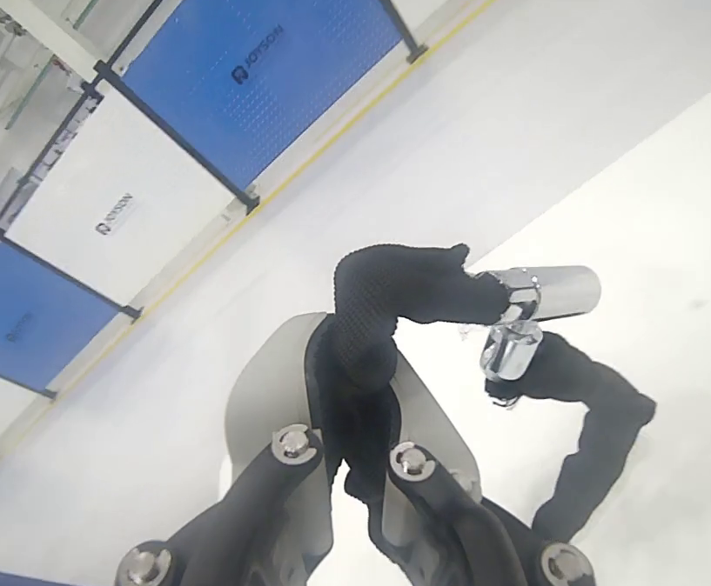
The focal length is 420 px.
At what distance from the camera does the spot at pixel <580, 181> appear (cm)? 137.5
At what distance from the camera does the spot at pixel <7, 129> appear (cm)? 359.3
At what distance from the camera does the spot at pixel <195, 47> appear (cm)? 267.9
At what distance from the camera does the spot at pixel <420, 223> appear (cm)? 178.7
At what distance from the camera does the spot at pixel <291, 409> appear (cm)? 10.5
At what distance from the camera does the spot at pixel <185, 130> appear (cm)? 292.9
